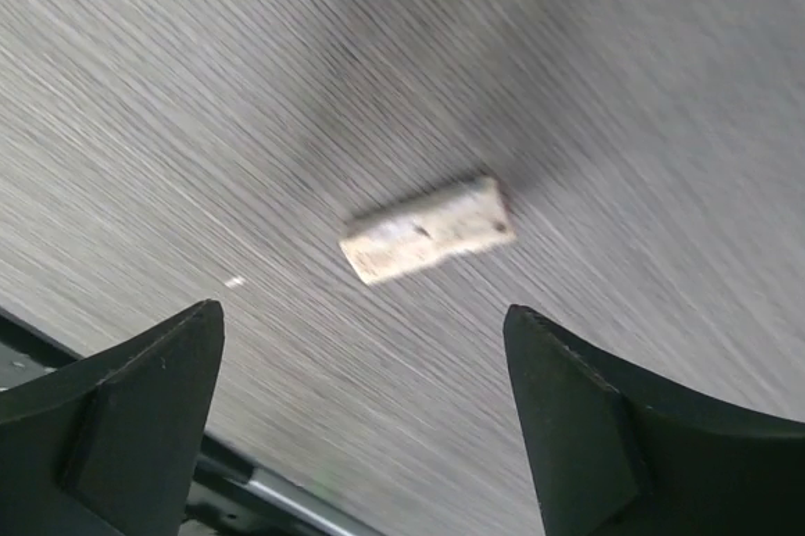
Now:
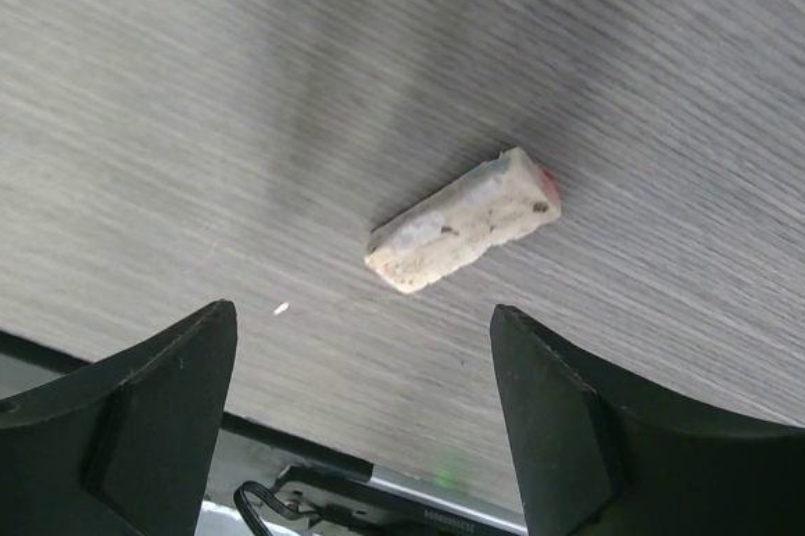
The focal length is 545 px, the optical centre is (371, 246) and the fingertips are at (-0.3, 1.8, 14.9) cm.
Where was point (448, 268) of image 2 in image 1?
[410, 266]
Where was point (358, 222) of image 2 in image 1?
[338, 212]
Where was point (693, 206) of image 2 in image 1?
[603, 256]
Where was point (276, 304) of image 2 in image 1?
[231, 276]
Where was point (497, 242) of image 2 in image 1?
[457, 250]
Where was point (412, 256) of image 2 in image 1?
[384, 249]
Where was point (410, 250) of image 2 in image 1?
[384, 243]
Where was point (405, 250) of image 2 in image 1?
[380, 242]
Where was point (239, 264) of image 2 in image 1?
[211, 229]
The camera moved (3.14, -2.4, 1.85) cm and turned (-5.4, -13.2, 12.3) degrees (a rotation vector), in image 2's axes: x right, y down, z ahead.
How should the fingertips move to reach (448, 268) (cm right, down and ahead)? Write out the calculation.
Same point in image 1: (410, 266)
Lens distortion: small
Corrected for the turn = (410, 266) rotated by (5.4, 13.2, -12.3) degrees = (538, 191)
Disparity in x = 538 - 448 = 90 px
Pixels from centre = 538 - 371 = 167 px
Depth = (focal length * move right - pixels from centre * move ahead) / disparity = (545 * 3.14 - 167 * 1.85) / 90 = (1711.3 - 308.95) / 90 = 1402.35 / 90 = 15.6 cm
Right of the camera = (x - centre x) * depth / focal length = (448 - 371) * 15.6 / 545 = 2.2 cm
Down from the camera = (y - centre y) * depth / focal length = (268 - 246) * 15.6 / 545 = 0.6 cm
Offset = (right, down, depth) - fingertips = (2.2, 0.6, 15.6) - (-0.3, 1.8, 14.9) = (2.5, -1.2, 0.7) cm
Between the fingers? maybe
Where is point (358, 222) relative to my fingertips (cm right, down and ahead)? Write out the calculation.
Same point in image 1: (338, 212)
Lens distortion: small
Corrected for the turn = (338, 212) rotated by (5.4, 13.2, -12.3) degrees = (452, 154)
Disparity in x = 452 - 358 = 94 px
Pixels from centre = 452 - 371 = 81 px
Depth = (focal length * move right - pixels from centre * move ahead) / disparity = (545 * 3.14 - 81 * 1.85) / 94 = (1711.3 - 149.85) / 94 = 1561.45 / 94 = 16.6 cm
Right of the camera = (x - centre x) * depth / focal length = (358 - 371) * 16.6 / 545 = -0.4 cm
Down from the camera = (y - centre y) * depth / focal length = (222 - 246) * 16.6 / 545 = -0.7 cm
Offset = (right, down, depth) - fingertips = (-0.4, -0.7, 16.6) - (-0.3, 1.8, 14.9) = (-0.1, -2.5, 1.7) cm
Between the fingers? no
